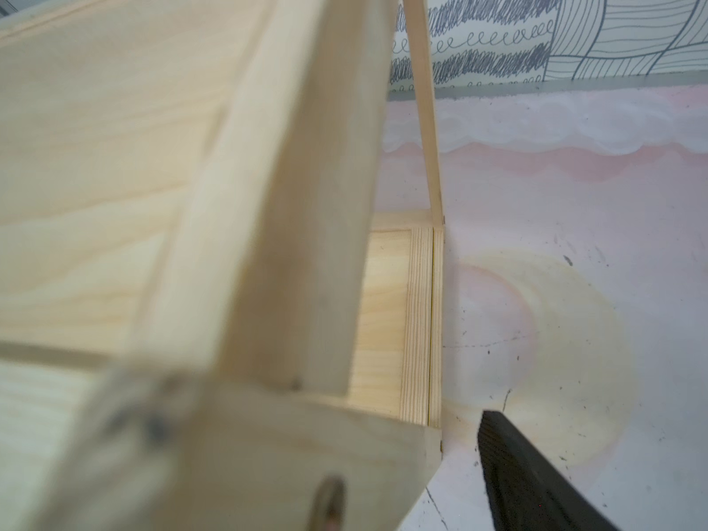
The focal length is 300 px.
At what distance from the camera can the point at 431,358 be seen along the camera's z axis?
22.1 cm

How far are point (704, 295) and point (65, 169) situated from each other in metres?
0.34

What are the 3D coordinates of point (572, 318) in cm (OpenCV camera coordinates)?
(16.4, 3.7, 21.3)

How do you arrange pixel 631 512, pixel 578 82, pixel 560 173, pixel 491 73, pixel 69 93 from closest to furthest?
1. pixel 69 93
2. pixel 631 512
3. pixel 560 173
4. pixel 578 82
5. pixel 491 73

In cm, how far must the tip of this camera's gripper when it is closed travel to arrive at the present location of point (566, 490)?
5.2

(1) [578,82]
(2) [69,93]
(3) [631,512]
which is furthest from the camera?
(1) [578,82]

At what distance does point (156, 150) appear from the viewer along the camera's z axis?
6.9cm

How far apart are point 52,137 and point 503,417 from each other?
0.15m

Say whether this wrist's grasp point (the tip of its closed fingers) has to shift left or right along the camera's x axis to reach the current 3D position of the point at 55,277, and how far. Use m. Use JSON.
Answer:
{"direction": "left", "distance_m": 0.068}

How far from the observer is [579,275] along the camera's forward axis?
22.4cm

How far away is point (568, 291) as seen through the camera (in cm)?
22.1

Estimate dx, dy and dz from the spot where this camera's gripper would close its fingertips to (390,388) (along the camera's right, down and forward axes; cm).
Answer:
(2.1, 3.6, 12.6)

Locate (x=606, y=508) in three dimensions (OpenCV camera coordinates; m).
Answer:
(0.149, 0.133, 0.168)

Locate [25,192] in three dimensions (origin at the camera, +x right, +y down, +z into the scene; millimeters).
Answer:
(-85, -18, 82)

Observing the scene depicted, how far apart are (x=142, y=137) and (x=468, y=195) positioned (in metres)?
0.27

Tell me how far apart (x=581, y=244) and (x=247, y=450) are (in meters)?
0.28

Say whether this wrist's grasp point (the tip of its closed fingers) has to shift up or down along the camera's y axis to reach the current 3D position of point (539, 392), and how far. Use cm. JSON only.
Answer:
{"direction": "down", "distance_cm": 3.4}

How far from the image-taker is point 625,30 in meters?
0.27

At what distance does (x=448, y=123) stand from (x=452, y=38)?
0.09 m

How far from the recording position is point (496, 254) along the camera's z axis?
25.0cm

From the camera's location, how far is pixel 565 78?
32.2 cm

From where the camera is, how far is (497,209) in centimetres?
26.9

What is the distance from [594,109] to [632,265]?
0.16 metres

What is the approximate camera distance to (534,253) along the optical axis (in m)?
0.24

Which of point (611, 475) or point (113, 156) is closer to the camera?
point (113, 156)

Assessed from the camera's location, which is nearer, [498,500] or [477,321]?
[498,500]

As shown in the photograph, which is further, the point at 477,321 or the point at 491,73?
the point at 491,73
